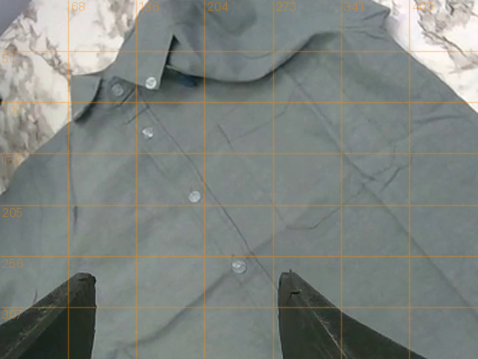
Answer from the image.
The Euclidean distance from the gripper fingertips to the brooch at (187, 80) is 404 millimeters.
